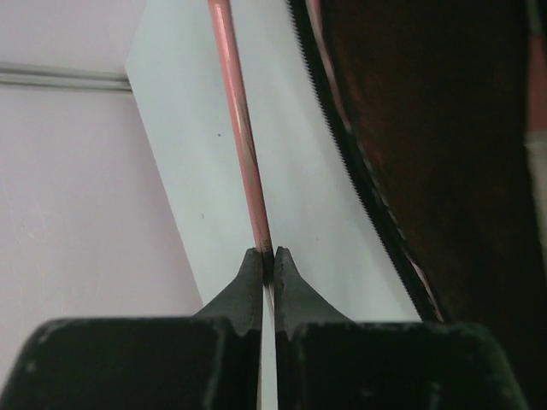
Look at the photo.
true distance the surface at 157,233 to the surface at 182,281 (metres)	0.105
depth of the surface at 224,238 (metres)	0.505
the surface at 28,116 depth (from camera) (metres)	0.592
depth reading for the surface at 109,208 (metres)	0.617
distance from the surface at 28,116 to the surface at 109,208 (metres)	0.216
the surface at 157,233 depth (metres)	0.652
distance from camera to the surface at 182,281 (metres)	0.646
the surface at 37,173 z distance from camera (metres)	0.567
